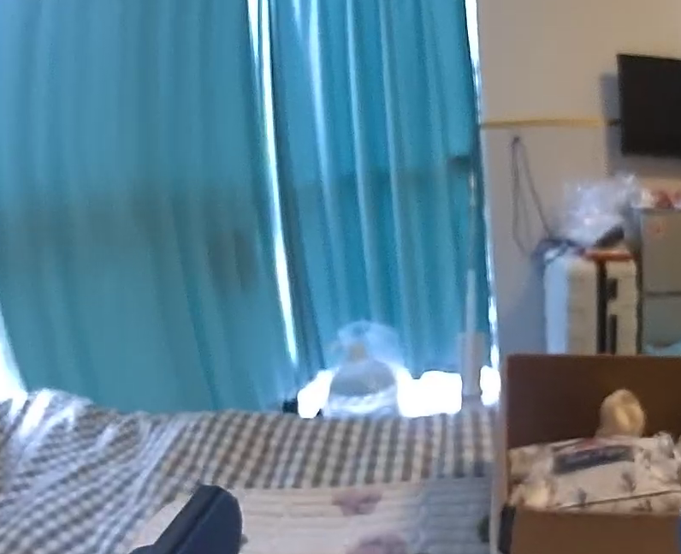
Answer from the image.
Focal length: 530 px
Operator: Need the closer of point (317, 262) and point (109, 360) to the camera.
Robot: Looking at point (317, 262) and point (109, 360), what sits nearer the lens is point (109, 360).
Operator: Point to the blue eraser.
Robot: No blue eraser in view, so I can't say.
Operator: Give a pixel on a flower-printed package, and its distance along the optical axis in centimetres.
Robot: (595, 474), 27 cm
